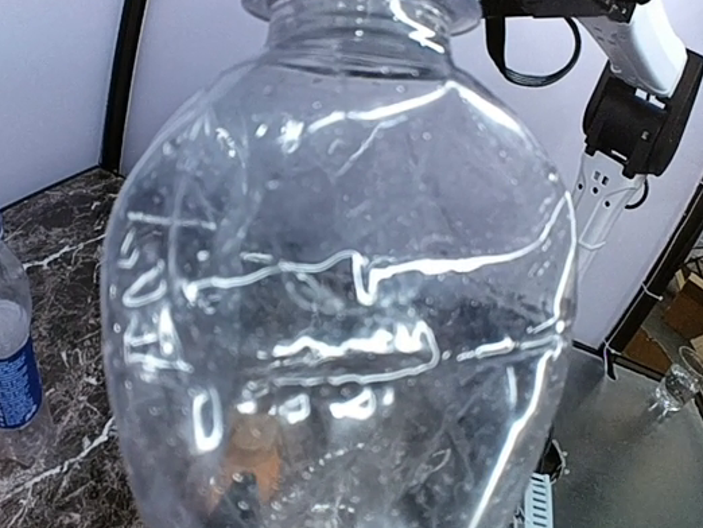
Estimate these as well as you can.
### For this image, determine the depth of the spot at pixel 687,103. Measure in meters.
0.33 m.

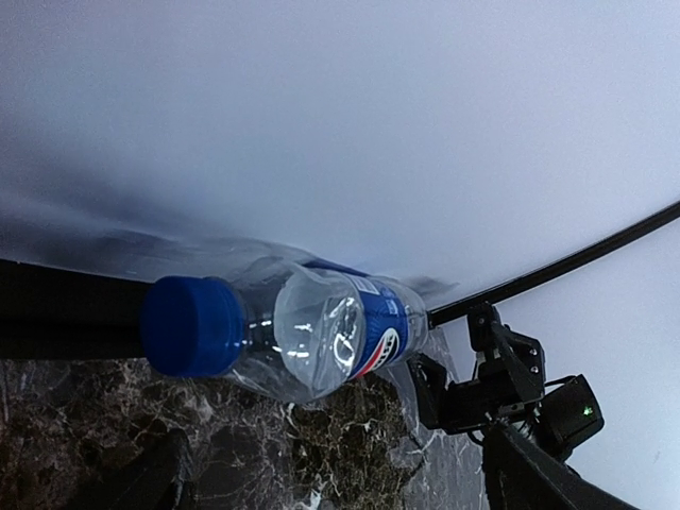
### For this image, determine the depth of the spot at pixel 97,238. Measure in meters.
0.10 m.

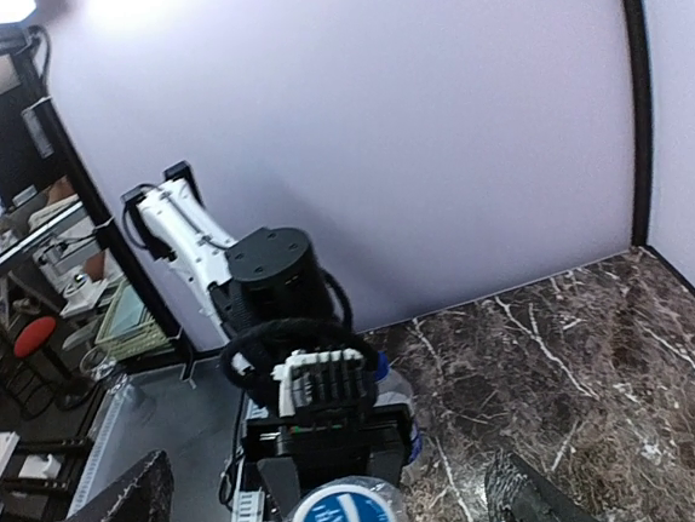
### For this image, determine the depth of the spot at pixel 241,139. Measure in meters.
0.62 m.

